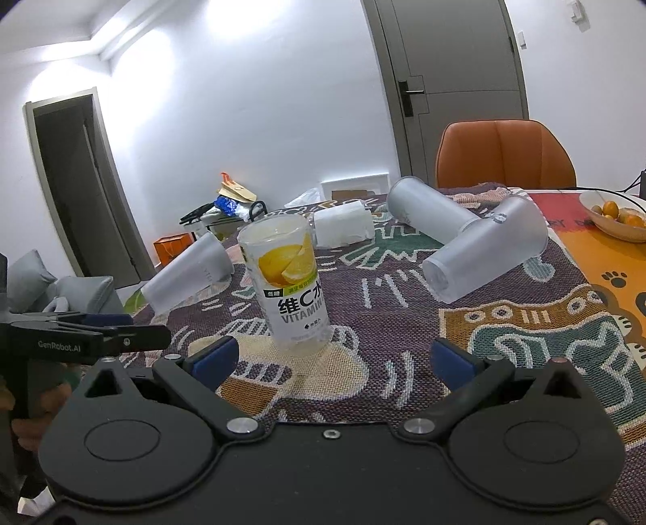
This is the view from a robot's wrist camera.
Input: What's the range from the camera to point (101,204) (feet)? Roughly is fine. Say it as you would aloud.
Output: Seven feet.
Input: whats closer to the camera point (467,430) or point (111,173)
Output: Point (467,430).
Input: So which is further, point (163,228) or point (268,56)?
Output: Point (163,228).
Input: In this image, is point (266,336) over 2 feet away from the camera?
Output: No.
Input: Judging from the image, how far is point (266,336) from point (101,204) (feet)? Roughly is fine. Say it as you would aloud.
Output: Nine feet.
